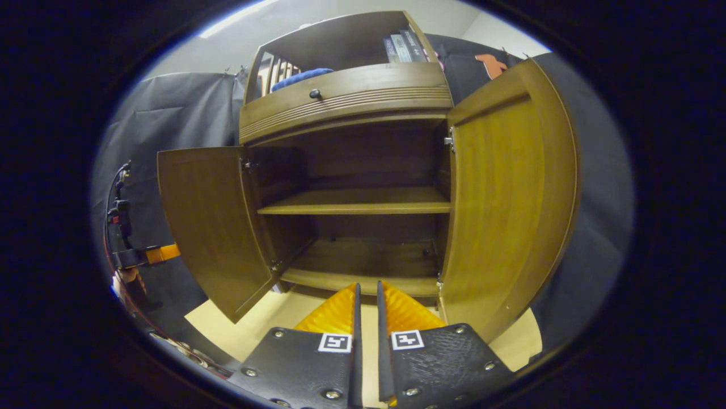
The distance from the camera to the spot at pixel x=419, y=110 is 11 in.
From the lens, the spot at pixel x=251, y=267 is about 17 in away.
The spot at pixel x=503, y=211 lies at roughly 6 in from the camera.
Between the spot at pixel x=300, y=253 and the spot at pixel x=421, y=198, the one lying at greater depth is the spot at pixel x=300, y=253.
